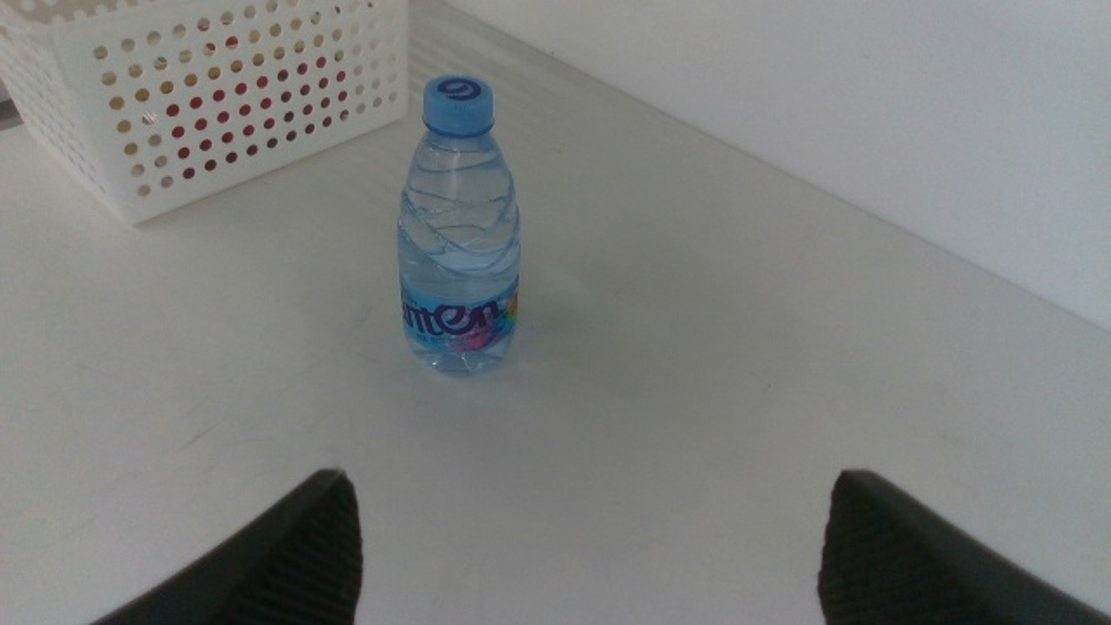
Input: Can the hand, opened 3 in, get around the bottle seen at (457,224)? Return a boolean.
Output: True
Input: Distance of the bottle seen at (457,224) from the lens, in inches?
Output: 14.7
